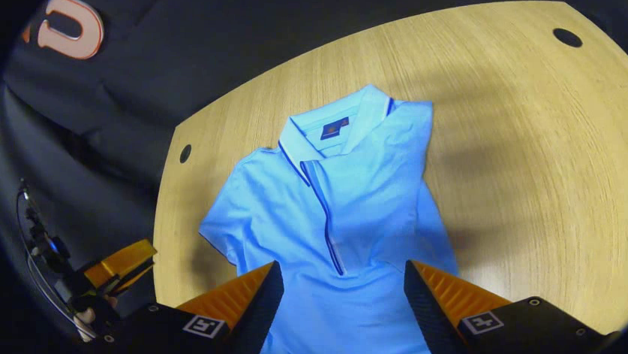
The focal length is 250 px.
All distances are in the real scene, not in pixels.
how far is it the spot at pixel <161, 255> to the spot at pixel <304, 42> My estimate is 63.2cm.
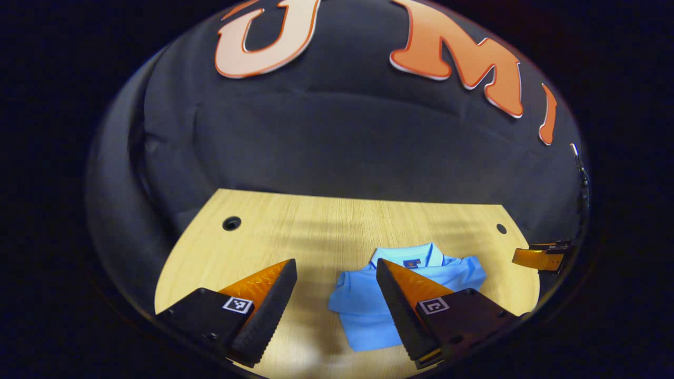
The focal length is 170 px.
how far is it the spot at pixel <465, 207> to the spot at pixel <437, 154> My estimate is 31.2cm.
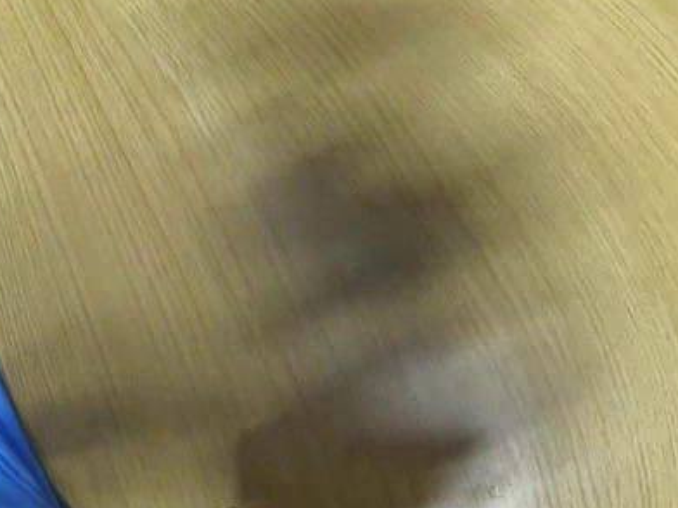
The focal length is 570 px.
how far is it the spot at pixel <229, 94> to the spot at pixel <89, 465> My estimate is 16.9cm.
